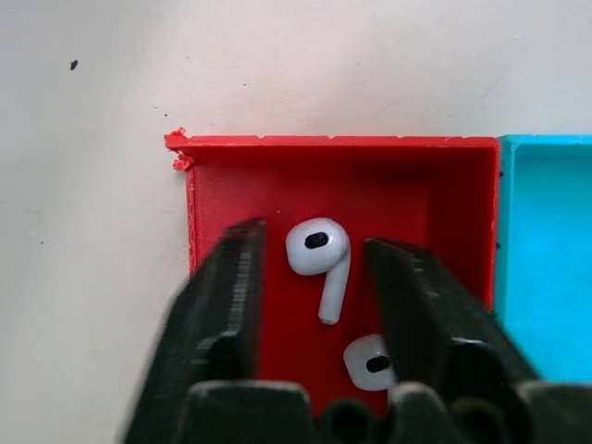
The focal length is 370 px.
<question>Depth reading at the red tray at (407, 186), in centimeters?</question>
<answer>11.1 centimetres</answer>
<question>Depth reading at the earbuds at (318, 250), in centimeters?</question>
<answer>10.2 centimetres</answer>
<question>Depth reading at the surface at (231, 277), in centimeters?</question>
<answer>7.1 centimetres</answer>
